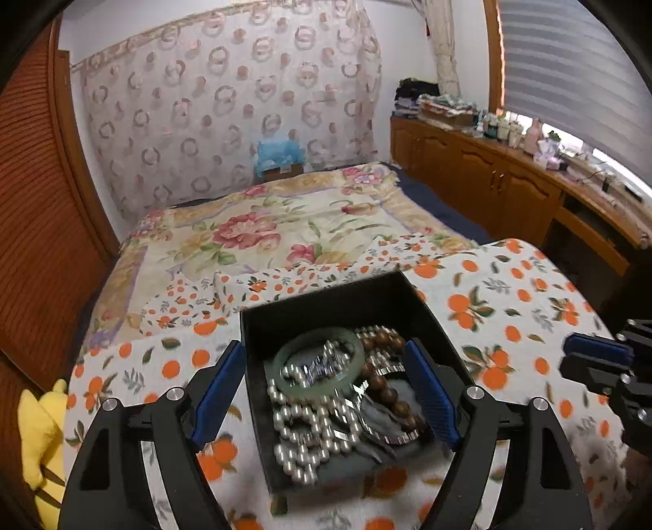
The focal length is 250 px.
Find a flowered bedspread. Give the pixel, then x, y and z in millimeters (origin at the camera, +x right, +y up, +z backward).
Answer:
(285, 220), at (-159, 225, -959)

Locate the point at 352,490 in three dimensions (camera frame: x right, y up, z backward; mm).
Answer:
(18, -145, -125)

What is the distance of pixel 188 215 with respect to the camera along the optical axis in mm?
1063

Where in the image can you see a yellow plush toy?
(39,432)

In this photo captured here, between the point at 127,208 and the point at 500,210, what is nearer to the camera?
the point at 500,210

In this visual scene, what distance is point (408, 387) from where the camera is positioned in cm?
17.6

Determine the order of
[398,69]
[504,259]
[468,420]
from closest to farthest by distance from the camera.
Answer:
[468,420] → [504,259] → [398,69]

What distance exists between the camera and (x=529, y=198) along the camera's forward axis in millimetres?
899

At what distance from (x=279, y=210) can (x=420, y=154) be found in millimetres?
1284

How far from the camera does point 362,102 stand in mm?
1601

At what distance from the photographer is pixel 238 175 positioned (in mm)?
1752

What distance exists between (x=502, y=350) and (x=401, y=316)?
112 mm

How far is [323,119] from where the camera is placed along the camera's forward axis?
5.418ft

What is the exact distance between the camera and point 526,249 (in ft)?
0.952

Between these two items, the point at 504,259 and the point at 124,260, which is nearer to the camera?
the point at 504,259

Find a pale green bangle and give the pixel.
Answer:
(281, 362)

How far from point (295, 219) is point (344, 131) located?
124.2cm

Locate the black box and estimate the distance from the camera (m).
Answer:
[318,301], 0.187 m

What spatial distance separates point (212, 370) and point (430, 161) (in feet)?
6.230

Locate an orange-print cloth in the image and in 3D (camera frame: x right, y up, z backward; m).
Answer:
(509, 309), at (0.202, -0.035, -0.220)

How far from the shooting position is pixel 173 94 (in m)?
1.152

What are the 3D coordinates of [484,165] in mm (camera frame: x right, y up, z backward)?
(911, 642, -1117)
